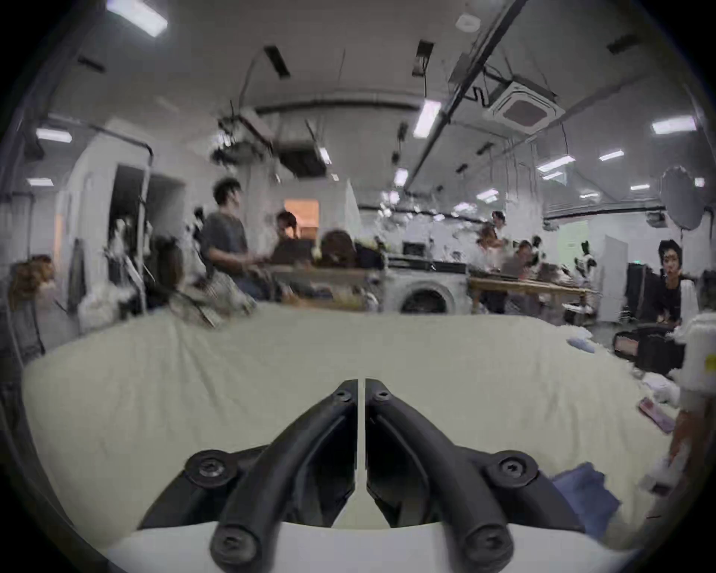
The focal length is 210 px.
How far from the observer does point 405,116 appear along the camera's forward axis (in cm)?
482.6

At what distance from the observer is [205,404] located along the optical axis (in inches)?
10.81

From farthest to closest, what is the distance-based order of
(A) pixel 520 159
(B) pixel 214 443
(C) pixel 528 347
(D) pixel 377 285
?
(A) pixel 520 159
(D) pixel 377 285
(C) pixel 528 347
(B) pixel 214 443

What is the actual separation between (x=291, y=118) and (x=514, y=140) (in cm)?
700.6

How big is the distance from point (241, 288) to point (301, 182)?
553.6 centimetres

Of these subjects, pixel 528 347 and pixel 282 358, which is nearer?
pixel 282 358

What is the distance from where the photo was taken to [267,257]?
142.6cm

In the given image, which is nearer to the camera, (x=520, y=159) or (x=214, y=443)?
(x=214, y=443)

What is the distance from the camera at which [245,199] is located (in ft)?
17.122

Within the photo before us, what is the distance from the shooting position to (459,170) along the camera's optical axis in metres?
7.181

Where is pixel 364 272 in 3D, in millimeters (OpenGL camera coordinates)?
(40, 95, -1362)

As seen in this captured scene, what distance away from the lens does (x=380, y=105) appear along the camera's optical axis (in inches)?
114.51

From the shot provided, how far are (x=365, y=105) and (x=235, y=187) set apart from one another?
10.339ft

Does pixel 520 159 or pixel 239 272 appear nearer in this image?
pixel 239 272

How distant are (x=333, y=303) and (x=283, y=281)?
45.1 centimetres

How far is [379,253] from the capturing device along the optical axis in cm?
146.7

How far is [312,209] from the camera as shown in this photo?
19.737 feet

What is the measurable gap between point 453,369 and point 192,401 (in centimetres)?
57.9

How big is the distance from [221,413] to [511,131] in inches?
310.93

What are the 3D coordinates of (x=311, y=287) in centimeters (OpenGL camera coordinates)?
(-46.4, -0.5, -209.2)

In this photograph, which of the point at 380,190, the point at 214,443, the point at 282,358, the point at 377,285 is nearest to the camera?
the point at 214,443

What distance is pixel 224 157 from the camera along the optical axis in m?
4.237

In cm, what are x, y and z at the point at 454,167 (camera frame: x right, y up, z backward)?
(382.1, 474.5, -701.6)
